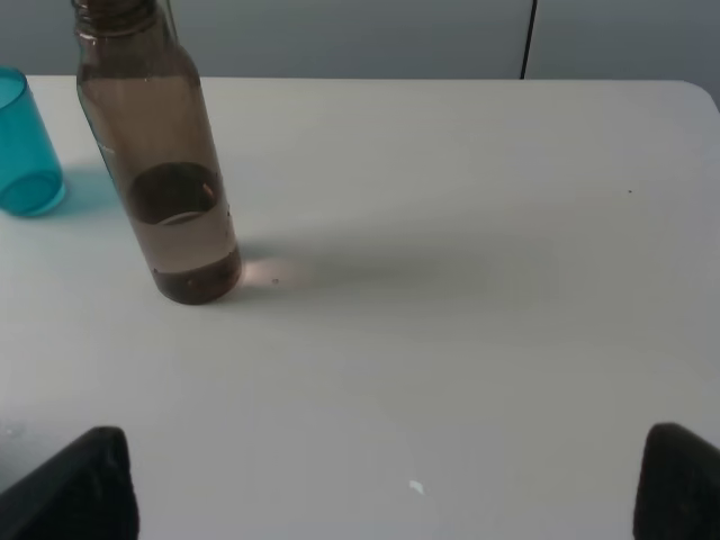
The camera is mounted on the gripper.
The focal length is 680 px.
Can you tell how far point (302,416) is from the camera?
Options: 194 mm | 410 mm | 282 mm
410 mm

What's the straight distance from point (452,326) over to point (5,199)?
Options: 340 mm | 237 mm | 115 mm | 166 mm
340 mm

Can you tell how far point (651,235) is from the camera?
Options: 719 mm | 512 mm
512 mm

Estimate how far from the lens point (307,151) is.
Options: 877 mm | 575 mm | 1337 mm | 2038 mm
575 mm

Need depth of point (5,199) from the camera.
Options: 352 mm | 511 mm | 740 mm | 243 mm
511 mm

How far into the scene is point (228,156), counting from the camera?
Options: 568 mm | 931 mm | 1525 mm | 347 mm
568 mm

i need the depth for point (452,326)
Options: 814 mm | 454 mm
454 mm

